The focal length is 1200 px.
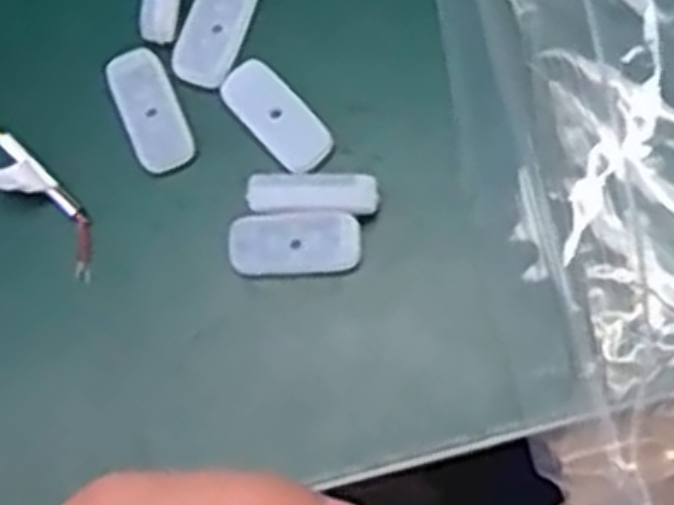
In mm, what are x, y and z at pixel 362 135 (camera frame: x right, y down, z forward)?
(9, -40, 407)

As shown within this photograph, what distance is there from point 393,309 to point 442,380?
0.03m

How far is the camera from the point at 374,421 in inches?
15.20

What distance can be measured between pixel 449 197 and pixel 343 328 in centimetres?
5.6

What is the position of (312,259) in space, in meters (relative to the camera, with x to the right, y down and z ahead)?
(-0.008, 0.002, 0.395)

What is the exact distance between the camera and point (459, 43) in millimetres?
411

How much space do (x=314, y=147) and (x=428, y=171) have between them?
0.04 m

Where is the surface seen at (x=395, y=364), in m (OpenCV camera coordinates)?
(0.019, 0.036, 0.391)

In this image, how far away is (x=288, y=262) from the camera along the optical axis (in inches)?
15.55

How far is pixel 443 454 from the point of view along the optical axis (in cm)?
38.3

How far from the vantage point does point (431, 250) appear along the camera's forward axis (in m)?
0.40

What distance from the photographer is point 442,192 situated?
400 mm

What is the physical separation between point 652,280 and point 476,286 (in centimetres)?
5.8

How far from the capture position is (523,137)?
39.6 centimetres

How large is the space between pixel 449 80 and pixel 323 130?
0.05 metres

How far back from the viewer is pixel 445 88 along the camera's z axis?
40.7cm

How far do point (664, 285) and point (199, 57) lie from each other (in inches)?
6.90

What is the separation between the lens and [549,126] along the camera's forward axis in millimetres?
395
